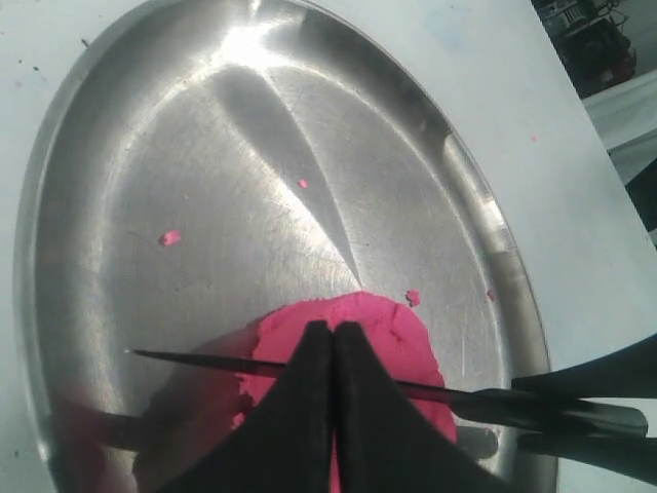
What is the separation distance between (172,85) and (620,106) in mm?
2013

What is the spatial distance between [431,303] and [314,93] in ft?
0.36

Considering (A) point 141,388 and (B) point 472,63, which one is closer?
(A) point 141,388

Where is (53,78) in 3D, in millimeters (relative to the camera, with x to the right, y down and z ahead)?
(-79, -42, 148)

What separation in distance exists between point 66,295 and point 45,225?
0.02m

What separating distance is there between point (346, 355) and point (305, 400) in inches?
0.65

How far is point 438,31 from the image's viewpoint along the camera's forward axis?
0.38 meters

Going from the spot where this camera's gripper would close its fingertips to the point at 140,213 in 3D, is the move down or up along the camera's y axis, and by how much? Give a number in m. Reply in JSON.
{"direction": "up", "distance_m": 0.035}

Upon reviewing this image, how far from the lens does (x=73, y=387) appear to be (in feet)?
0.39

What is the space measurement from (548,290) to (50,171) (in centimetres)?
30.9

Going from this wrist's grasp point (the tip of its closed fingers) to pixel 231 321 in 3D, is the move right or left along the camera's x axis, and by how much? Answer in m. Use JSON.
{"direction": "left", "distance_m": 0.031}

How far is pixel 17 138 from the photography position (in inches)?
5.26

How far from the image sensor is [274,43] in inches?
8.24

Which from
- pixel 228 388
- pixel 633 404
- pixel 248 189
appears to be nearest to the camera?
pixel 228 388

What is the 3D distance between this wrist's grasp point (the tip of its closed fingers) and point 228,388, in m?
0.04

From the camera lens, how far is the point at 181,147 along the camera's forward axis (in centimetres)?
16.4

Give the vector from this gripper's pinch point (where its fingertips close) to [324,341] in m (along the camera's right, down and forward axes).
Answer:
(-0.002, -0.008, -0.017)

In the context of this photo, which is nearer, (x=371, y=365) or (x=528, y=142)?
(x=371, y=365)

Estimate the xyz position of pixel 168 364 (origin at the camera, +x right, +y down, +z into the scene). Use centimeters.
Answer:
(-4.2, 3.7, 13.5)

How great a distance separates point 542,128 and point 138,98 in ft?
1.33

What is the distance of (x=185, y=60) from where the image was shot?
178 mm

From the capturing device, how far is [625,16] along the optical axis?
3008 millimetres

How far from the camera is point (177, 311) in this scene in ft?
0.47

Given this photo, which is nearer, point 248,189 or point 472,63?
point 248,189

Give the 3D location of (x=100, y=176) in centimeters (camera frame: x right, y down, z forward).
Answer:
(-6.4, -1.3, 14.4)

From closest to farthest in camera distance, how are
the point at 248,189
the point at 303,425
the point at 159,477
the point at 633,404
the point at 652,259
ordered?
the point at 303,425
the point at 159,477
the point at 248,189
the point at 633,404
the point at 652,259

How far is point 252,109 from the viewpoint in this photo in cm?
19.4
